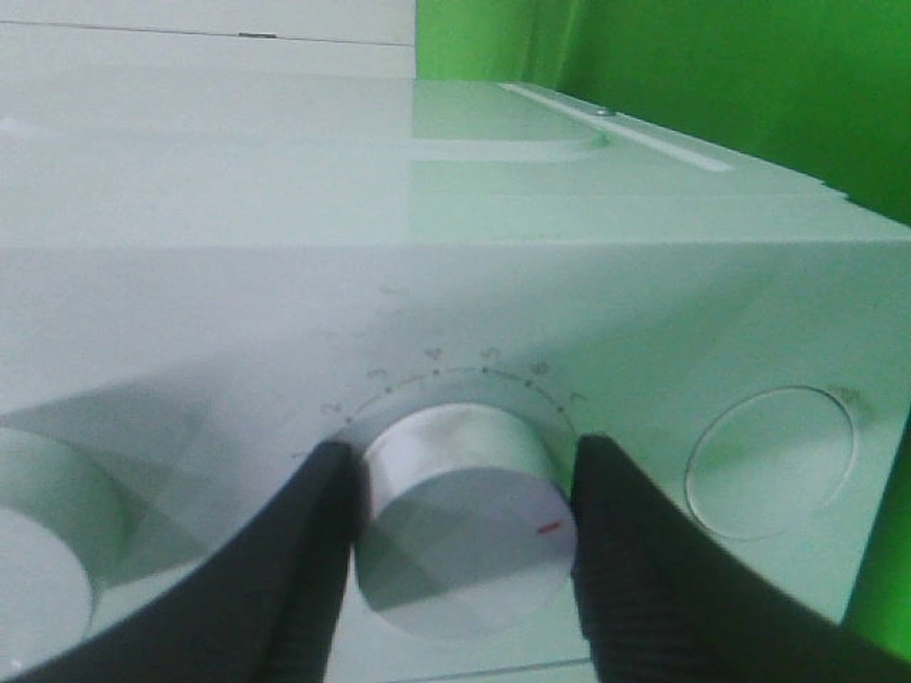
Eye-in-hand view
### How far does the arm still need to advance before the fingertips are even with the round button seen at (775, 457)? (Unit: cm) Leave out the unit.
1

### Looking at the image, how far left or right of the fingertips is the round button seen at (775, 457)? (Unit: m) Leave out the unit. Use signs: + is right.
+0.06

